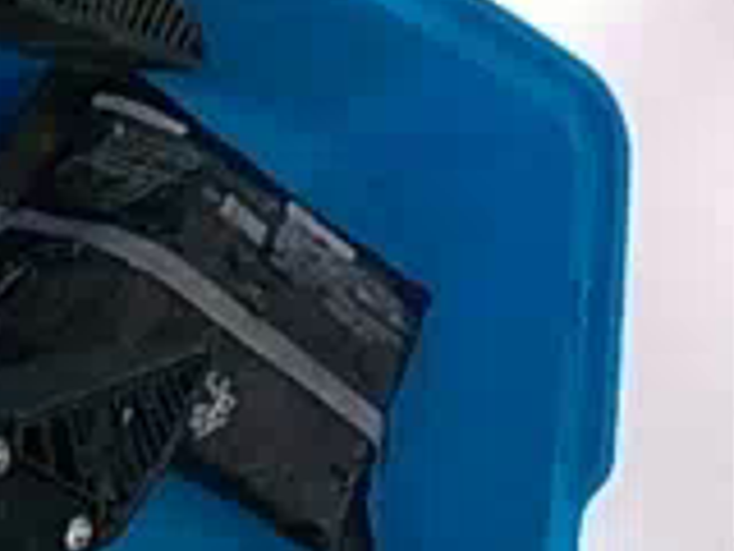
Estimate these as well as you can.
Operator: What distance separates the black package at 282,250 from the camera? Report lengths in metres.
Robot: 0.259 meters
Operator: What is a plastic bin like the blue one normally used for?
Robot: It is normally used for holding, storing or carrying items.
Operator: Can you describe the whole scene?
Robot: A dark package with a grey stripe and pale printing lies in a blue plastic container. Black ridged gripper parts reach in from the left side, and a pale surface is visible beyond the container on the right.
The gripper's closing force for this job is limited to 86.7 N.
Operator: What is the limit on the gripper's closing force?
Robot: The closing force is limited to 86.7 N.
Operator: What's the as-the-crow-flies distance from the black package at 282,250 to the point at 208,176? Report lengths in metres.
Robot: 0.026 meters
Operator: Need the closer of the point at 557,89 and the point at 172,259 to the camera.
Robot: the point at 172,259
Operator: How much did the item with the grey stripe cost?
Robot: Can't tell from the photo.
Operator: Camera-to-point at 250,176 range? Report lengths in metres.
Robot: 0.258 meters
